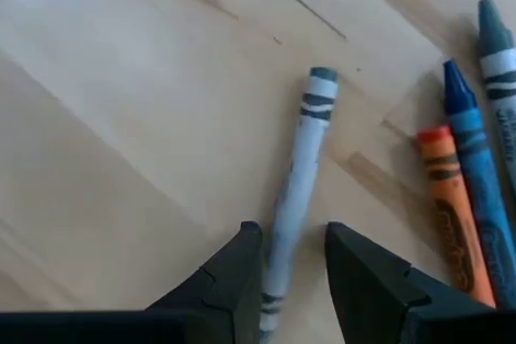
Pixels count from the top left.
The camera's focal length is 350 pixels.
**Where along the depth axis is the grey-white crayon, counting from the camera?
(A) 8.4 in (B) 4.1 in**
B

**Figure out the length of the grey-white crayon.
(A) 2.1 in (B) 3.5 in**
B

